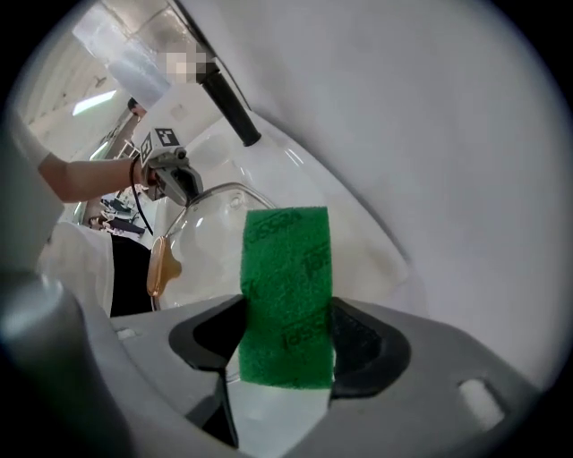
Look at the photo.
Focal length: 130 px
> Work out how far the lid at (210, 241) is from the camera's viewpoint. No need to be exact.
Roughly 21 centimetres
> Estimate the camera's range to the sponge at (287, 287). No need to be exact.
Roughly 10 centimetres
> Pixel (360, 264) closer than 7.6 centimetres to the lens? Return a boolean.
False
